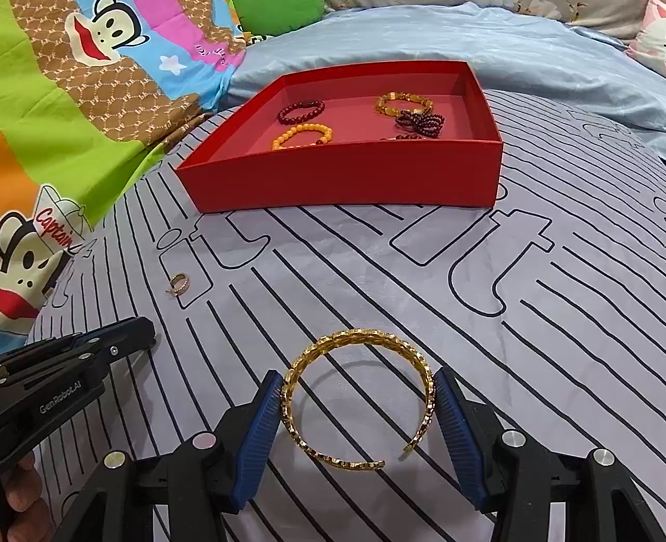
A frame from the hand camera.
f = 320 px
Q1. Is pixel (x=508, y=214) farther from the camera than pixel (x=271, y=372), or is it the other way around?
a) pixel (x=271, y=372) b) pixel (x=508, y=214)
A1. b)

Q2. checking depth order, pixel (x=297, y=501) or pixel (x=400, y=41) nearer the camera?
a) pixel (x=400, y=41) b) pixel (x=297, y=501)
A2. b)

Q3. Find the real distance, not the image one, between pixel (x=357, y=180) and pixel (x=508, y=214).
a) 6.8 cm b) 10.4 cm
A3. b)

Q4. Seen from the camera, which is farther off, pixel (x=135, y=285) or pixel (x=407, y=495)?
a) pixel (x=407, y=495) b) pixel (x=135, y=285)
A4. b)

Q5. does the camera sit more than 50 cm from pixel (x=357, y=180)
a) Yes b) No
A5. b)

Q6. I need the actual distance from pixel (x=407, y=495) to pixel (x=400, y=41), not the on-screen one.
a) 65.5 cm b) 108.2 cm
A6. a)

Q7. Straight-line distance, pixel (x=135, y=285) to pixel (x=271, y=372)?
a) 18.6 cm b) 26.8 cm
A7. a)

